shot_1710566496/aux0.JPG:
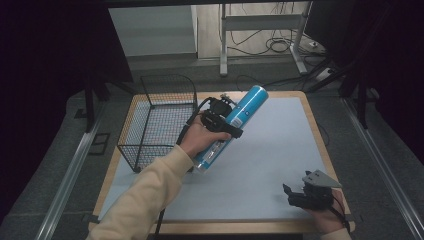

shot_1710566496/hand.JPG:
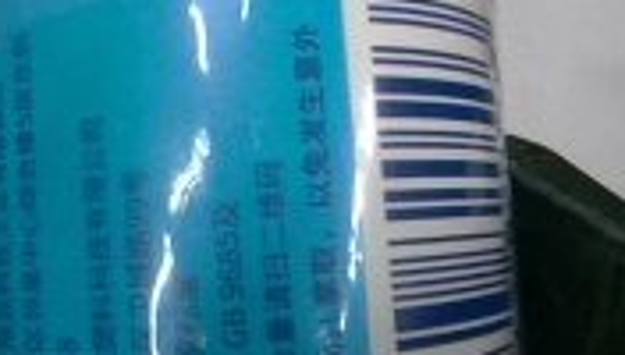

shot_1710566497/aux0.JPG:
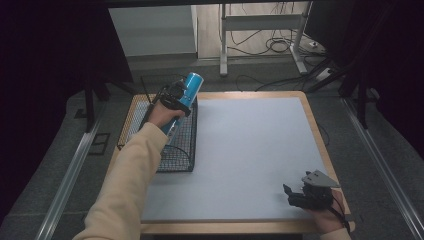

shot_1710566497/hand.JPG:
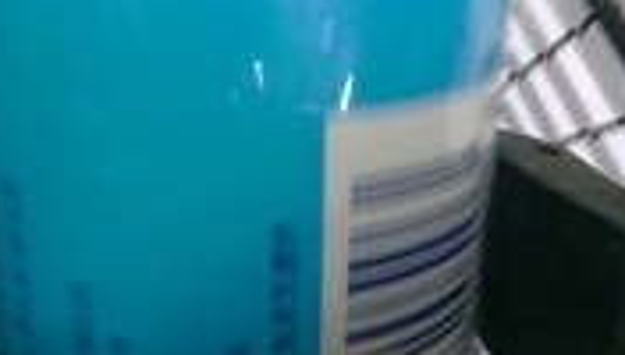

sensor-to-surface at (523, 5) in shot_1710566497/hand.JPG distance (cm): 19.9
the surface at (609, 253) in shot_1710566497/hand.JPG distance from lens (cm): 8.4
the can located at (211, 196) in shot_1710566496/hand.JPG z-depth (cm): 6.7
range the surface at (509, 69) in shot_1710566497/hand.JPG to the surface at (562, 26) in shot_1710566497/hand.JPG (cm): 1.6
